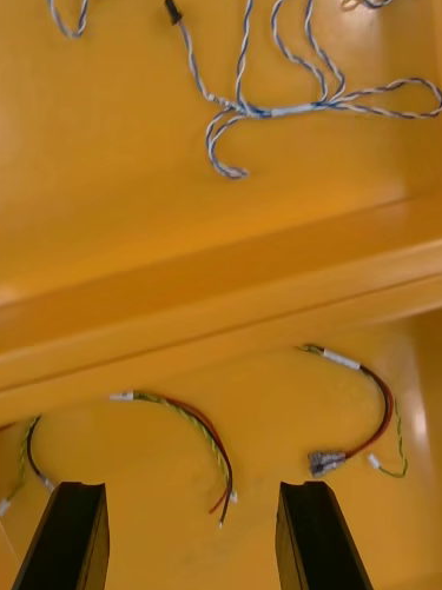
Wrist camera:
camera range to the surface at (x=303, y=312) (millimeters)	199
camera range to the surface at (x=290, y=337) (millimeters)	201
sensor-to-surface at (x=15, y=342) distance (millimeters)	198
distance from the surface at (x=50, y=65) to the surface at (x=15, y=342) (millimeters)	132
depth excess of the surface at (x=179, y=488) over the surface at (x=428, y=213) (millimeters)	62
